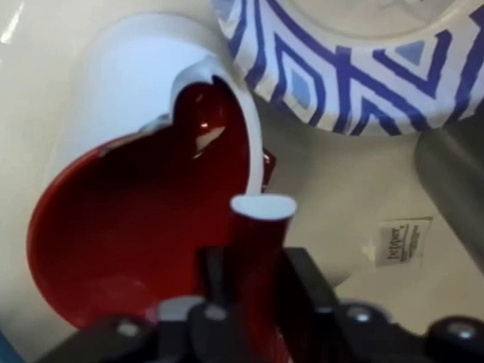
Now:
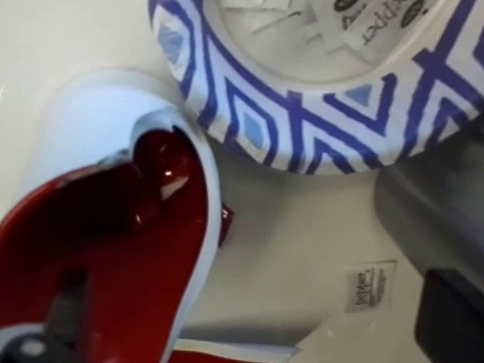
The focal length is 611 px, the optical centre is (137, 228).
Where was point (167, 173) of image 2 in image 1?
[203, 125]
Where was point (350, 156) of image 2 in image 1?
[397, 117]
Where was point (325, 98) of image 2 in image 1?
[374, 55]
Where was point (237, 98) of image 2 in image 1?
[285, 55]
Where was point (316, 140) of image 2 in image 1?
[364, 100]
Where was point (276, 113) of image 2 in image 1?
[324, 71]
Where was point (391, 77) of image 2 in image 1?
[446, 34]
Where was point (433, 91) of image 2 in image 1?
out of view
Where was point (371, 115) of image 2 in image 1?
[422, 75]
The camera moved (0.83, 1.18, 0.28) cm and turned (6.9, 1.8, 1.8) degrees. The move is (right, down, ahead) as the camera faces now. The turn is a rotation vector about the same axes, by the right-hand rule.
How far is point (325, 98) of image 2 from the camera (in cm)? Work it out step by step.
In image 1: (374, 55)
Lens distortion: small
Corrected for the turn = (374, 55) rotated by (-6.9, -1.8, -1.8) degrees = (342, 127)
Disparity in y = 127 − 98 = 29 px
Pixels from centre = 127 − 228 = -101 px
Depth = (focal length × move down − pixels from centre × move ahead) ÷ disparity = (611 × 1.18 − (-101) × 0.28) ÷ 29 = (720.98 − (-28.28)) ÷ 29 = 749.26 ÷ 29 = 25.8 cm
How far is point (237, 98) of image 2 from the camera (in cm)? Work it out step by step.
In image 1: (285, 55)
Lens distortion: small
Corrected for the turn = (285, 55) rotated by (-6.9, -1.8, -1.8) degrees = (257, 129)
Disparity in y = 129 − 98 = 31 px
Pixels from centre = 129 − 228 = -99 px
Depth = (focal length × move down − pixels from centre × move ahead) ÷ disparity = (611 × 1.18 − (-99) × 0.28) ÷ 31 = (720.98 − (-27.72)) ÷ 31 = 748.7 ÷ 31 = 24.2 cm
